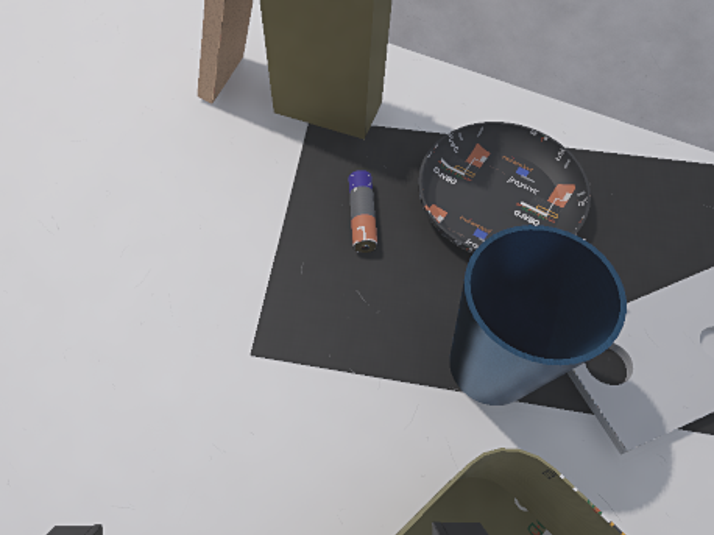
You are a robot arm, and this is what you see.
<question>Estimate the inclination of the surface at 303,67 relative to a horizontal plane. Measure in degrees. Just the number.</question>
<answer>90</answer>
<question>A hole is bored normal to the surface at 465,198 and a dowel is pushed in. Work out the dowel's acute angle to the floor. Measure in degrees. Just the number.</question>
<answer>90</answer>
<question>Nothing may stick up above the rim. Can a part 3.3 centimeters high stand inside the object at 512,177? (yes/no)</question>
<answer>No.</answer>
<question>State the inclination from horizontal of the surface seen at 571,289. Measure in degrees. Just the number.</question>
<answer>84</answer>
